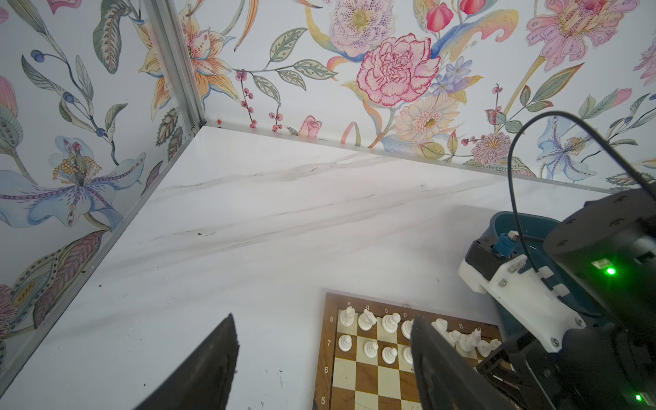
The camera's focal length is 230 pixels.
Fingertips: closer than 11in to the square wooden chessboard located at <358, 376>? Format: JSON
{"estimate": true}
